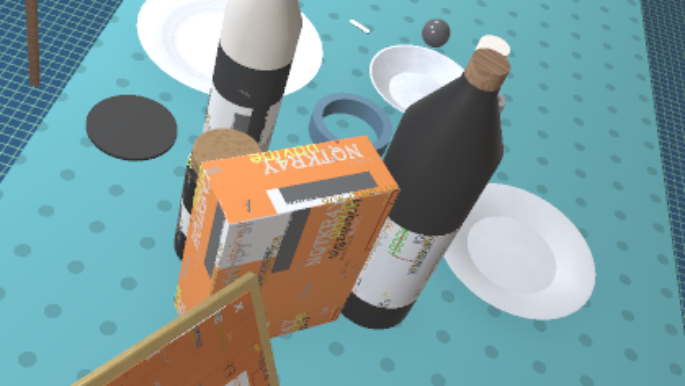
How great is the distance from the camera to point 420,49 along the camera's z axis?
42.29 inches

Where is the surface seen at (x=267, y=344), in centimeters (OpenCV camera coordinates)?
(-5.7, 11.5, 59.0)

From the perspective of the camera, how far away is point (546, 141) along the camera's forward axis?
41.44 inches

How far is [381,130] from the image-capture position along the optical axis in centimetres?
95.6

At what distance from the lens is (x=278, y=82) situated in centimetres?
78.9

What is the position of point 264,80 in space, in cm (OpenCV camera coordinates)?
(-7.7, -11.0, 77.5)

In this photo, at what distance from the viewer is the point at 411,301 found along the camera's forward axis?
763 millimetres

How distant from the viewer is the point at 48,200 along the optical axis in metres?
0.780

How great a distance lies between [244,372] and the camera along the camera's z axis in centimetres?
57.8

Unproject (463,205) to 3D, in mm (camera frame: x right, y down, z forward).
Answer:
(99, 10, 649)

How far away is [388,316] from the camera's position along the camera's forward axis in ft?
2.516

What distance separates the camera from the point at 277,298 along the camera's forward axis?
685mm
